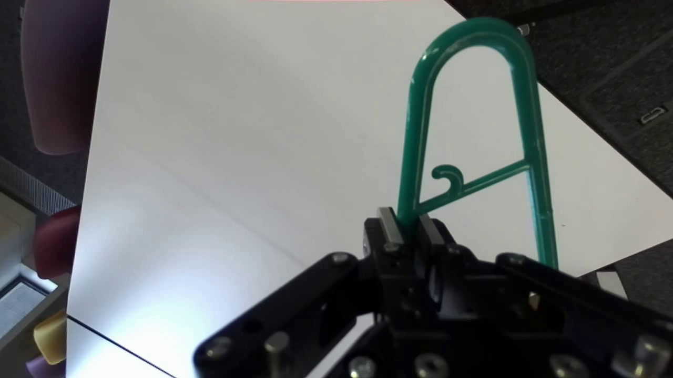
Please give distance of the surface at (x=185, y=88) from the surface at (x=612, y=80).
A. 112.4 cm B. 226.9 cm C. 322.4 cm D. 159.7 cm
A. 112.4 cm
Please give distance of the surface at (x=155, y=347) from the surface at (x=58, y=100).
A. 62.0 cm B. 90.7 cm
B. 90.7 cm
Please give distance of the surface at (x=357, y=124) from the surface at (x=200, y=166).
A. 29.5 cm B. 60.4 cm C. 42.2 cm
A. 29.5 cm
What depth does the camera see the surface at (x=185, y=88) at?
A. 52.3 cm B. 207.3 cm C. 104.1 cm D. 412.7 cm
A. 52.3 cm
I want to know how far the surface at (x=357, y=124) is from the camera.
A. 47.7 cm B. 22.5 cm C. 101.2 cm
A. 47.7 cm
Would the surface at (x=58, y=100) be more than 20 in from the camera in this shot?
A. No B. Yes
B. Yes
